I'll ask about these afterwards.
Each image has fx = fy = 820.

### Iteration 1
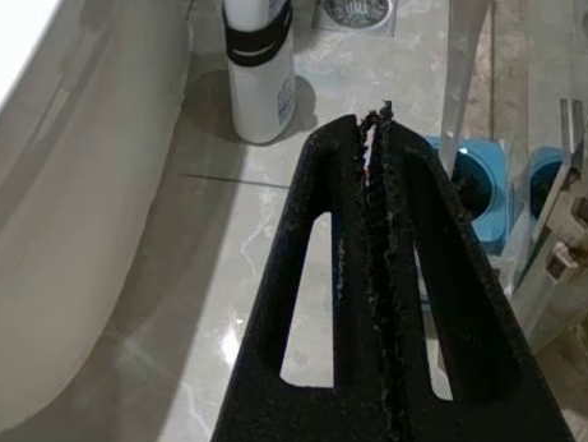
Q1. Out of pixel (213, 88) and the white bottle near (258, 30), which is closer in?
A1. The white bottle near (258, 30)

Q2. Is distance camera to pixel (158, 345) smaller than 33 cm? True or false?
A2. False


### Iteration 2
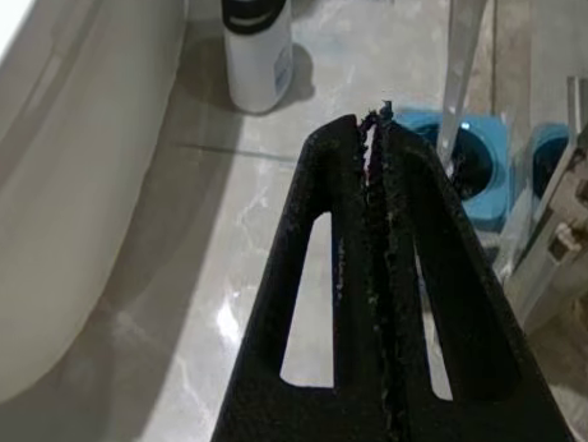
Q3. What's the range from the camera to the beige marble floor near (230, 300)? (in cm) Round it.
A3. Approximately 79 cm

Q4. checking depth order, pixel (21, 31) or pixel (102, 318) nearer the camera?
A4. Pixel (21, 31)


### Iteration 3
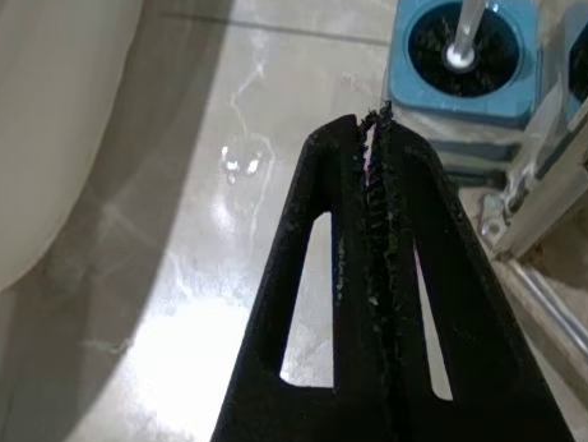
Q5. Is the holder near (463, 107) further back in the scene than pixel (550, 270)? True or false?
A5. False

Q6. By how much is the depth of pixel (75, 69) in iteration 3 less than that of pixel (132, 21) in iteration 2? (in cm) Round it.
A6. 12 cm

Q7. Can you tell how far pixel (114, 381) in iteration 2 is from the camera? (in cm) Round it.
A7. Approximately 76 cm

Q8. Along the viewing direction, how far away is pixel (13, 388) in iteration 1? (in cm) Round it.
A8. Approximately 72 cm

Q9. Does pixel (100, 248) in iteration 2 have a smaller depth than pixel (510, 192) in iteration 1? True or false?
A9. False

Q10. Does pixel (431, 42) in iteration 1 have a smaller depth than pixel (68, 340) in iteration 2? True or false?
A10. False

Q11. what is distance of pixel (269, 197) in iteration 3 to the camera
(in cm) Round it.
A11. Approximately 72 cm

